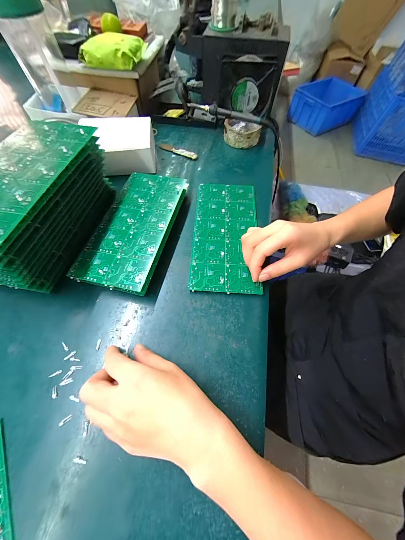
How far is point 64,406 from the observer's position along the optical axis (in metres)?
0.209

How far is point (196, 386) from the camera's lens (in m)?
0.179

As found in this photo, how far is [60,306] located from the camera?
0.264m

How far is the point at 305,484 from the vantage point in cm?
73.0

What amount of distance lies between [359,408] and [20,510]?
0.424m

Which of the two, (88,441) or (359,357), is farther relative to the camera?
(359,357)

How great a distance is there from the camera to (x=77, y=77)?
45.2cm

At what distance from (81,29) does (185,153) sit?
398 mm

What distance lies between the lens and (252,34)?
1.340ft

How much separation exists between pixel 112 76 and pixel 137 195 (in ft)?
1.147

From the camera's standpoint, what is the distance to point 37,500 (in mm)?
175

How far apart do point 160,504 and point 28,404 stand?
0.172m

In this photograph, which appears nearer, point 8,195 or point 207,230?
point 8,195

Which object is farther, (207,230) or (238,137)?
(238,137)

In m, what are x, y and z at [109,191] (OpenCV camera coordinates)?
(-0.175, -0.149, 0.357)

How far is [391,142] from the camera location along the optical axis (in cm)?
174.9

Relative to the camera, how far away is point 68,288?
27.6 cm

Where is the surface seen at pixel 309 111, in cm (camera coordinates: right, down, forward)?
(113.0, -166.4, 199.2)

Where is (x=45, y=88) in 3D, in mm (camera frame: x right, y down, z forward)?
(-391, -452, 472)

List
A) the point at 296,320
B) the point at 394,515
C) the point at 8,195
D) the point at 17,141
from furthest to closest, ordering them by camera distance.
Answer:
the point at 394,515
the point at 296,320
the point at 17,141
the point at 8,195

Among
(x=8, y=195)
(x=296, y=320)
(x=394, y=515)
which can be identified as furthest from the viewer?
(x=394, y=515)

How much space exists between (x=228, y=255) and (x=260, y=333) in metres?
0.122

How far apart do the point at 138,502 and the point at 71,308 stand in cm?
22.0
